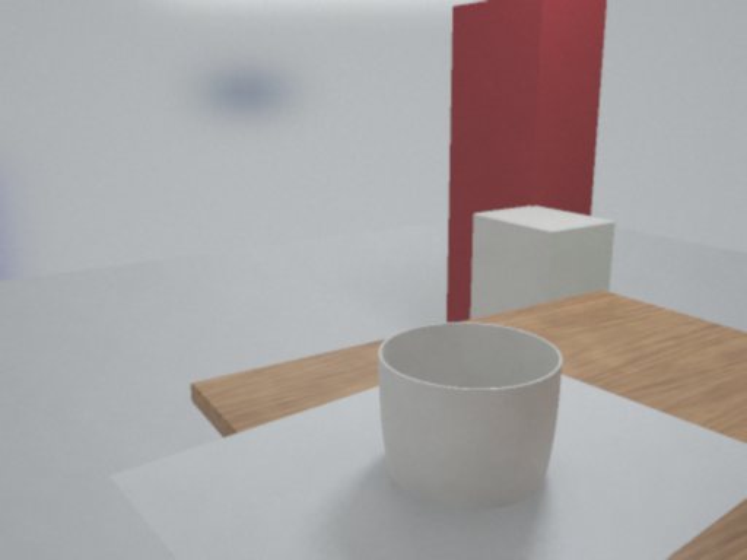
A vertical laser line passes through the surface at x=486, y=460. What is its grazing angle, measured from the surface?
approx. 4 degrees

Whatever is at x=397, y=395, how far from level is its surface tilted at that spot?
approx. 89 degrees

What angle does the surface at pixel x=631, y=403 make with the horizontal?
approx. 1 degree

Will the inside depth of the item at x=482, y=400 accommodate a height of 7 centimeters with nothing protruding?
yes

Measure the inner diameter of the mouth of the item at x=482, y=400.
approx. 18 centimeters

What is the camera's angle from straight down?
approx. 75 degrees

